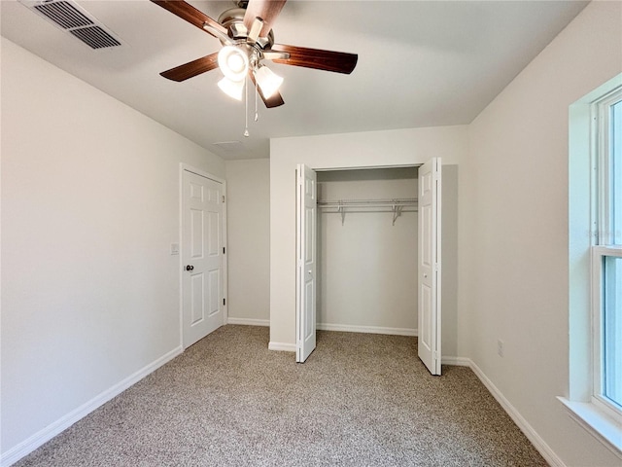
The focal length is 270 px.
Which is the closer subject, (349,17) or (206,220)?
(349,17)

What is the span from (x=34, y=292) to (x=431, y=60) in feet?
9.34

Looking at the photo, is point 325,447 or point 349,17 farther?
point 325,447

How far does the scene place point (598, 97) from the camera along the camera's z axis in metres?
1.34

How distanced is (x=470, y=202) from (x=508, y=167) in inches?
27.8

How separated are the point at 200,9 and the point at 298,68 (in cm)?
64

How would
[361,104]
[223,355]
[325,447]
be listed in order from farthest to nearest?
[223,355], [361,104], [325,447]

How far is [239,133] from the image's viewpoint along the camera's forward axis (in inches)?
118

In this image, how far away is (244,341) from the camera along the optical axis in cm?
337

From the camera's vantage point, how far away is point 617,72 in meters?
1.17

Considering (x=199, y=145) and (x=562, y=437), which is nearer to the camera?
(x=562, y=437)

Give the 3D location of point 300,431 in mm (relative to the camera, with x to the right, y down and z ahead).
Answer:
(-68, 1311, 1818)

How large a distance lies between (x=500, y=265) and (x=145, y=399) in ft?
9.82

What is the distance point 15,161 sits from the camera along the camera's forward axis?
1593 mm

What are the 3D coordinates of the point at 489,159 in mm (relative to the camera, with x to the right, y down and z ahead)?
(1512, -630, 2326)

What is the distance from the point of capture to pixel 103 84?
2027 mm

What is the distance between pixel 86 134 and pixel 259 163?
214 cm

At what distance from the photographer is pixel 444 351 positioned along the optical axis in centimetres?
279

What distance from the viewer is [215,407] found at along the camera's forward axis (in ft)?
6.81

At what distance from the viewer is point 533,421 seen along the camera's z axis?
5.59 ft

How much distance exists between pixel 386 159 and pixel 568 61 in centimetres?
157

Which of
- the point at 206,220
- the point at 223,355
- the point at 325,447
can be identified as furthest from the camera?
the point at 206,220

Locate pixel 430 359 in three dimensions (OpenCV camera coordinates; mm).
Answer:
(1122, 1186, 2584)
